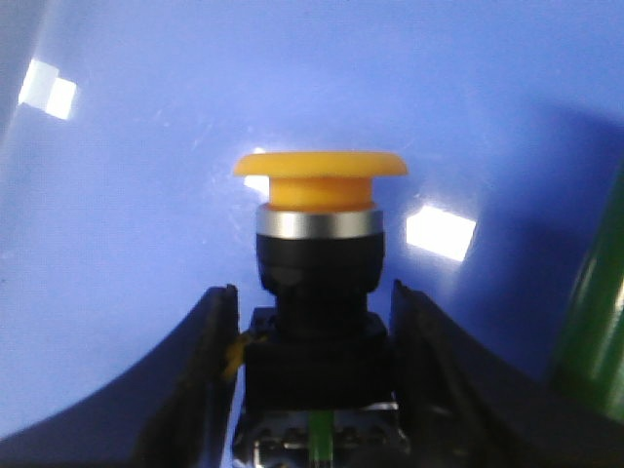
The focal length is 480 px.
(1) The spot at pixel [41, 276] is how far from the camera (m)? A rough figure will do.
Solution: 0.17 m
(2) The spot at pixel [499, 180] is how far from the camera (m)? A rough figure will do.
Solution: 0.15 m
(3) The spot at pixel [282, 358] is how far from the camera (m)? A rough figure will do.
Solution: 0.10 m
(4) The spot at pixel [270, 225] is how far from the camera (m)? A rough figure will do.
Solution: 0.11 m
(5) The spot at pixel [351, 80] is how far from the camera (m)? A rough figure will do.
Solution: 0.15 m
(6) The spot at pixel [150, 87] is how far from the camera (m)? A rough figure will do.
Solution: 0.16 m
